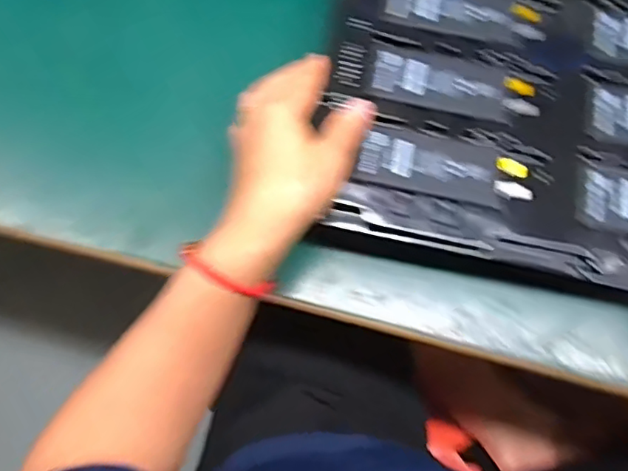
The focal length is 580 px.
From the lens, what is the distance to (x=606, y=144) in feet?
1.287

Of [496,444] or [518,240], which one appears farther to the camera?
[496,444]

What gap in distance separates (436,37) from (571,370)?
0.813ft

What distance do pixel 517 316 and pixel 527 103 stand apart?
14.9 centimetres

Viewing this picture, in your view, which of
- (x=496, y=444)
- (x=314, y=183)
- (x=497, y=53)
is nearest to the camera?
(x=314, y=183)

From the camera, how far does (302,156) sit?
0.347m

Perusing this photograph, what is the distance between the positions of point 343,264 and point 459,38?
184 millimetres

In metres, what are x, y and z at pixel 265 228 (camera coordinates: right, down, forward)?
(-0.028, -0.007, 0.345)

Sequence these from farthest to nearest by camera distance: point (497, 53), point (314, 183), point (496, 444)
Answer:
1. point (496, 444)
2. point (497, 53)
3. point (314, 183)

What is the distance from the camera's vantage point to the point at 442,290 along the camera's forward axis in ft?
1.398

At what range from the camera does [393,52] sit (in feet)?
1.331

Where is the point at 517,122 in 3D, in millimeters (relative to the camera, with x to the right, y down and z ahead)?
(141, -81, 399)

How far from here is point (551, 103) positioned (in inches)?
15.75

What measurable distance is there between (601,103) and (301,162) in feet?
0.709

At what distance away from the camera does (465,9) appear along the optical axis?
1.359 feet

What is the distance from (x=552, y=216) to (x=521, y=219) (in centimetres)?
1.9

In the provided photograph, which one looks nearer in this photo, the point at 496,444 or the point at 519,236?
the point at 519,236

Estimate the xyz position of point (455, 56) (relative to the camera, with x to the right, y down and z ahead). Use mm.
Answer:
(102, -131, 405)

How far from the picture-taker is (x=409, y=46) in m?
0.407

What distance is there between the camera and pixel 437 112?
39.9 cm

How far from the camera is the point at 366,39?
0.405 metres

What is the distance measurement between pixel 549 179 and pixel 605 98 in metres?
0.075
